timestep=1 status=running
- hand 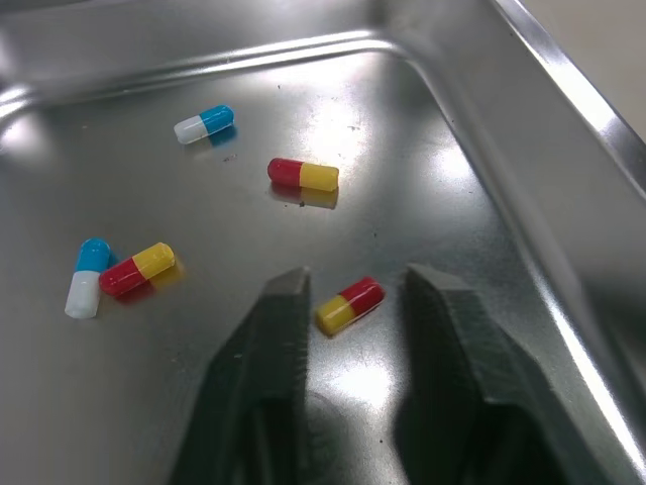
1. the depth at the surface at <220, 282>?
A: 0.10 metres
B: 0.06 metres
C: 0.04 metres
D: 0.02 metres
A
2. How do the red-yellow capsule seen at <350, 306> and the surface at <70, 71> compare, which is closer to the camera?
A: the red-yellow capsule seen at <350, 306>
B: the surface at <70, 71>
A
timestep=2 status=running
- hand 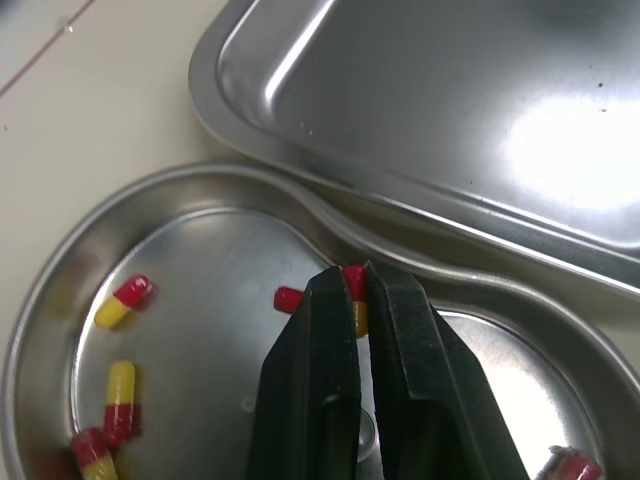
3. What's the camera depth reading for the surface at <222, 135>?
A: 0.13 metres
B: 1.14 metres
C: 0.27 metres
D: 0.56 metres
A
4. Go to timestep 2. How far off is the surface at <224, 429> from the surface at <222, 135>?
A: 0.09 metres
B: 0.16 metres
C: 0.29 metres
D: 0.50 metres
A
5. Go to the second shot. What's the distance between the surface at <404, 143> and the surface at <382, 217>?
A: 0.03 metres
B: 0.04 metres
B
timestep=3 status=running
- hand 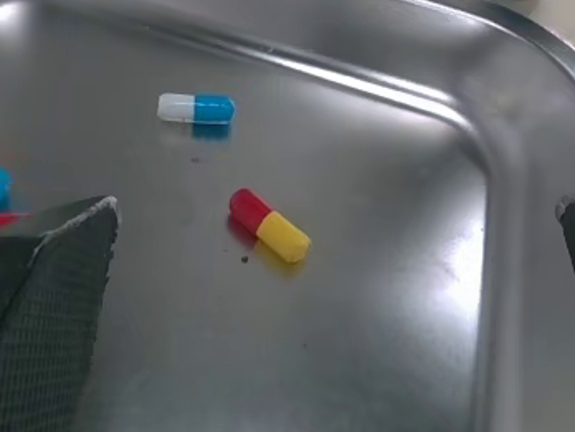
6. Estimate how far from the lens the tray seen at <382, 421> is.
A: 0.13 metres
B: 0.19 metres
A
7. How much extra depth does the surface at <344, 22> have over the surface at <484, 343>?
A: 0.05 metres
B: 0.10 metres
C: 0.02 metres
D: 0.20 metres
A
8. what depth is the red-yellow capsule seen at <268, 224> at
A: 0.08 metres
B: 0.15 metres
B
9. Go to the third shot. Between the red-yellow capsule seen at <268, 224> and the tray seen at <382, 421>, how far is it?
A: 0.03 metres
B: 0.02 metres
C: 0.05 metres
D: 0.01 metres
C
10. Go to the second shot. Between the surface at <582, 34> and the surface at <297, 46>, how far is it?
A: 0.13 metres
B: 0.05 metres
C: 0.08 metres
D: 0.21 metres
A
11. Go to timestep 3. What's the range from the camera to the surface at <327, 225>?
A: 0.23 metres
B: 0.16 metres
B
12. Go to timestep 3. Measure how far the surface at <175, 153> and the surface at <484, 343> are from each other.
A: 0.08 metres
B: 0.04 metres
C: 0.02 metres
A
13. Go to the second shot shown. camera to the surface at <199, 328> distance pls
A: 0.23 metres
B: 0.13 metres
B
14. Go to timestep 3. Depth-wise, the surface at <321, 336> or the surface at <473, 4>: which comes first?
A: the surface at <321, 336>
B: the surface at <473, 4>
A
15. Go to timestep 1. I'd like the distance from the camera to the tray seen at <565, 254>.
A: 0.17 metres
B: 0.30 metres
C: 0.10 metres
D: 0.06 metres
C
